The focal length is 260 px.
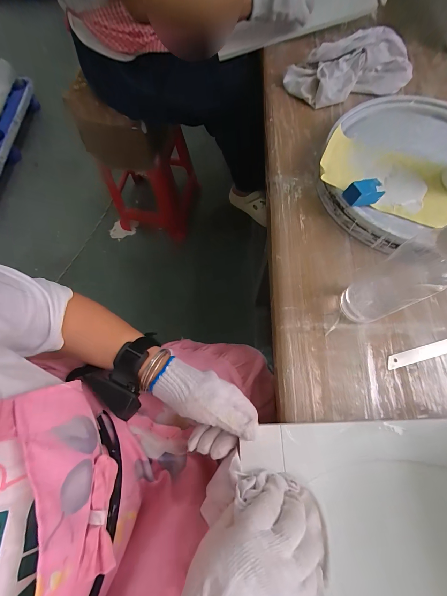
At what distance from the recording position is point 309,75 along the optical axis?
482mm

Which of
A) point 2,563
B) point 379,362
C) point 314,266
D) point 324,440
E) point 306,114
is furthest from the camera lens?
point 306,114

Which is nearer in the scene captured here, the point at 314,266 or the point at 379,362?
the point at 379,362

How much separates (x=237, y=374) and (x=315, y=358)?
12.5cm

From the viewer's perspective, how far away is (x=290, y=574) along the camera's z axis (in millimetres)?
208

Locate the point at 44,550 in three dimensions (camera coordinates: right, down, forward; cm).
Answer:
(-11.4, 16.1, 16.3)

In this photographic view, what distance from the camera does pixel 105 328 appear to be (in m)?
0.341

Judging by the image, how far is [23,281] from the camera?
29.2 cm

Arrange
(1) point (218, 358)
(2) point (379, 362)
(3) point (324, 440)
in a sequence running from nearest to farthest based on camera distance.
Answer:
1. (3) point (324, 440)
2. (2) point (379, 362)
3. (1) point (218, 358)

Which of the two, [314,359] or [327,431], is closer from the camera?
[327,431]

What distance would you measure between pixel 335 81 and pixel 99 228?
4.379 feet

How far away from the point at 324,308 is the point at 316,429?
0.156m

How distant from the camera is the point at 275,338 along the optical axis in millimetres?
360

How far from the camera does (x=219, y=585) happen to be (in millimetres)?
198

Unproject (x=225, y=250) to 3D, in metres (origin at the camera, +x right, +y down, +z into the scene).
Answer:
(0.013, -0.281, 1.504)

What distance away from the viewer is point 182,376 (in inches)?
12.03

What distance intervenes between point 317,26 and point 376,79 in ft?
0.627

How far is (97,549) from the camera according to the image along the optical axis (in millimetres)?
232

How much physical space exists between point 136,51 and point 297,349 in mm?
786

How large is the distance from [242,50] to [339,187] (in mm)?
416

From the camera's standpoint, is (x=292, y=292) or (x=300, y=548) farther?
(x=292, y=292)

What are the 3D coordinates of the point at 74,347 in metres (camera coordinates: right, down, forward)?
(-0.191, 0.063, 0.329)

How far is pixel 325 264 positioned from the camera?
0.381 m
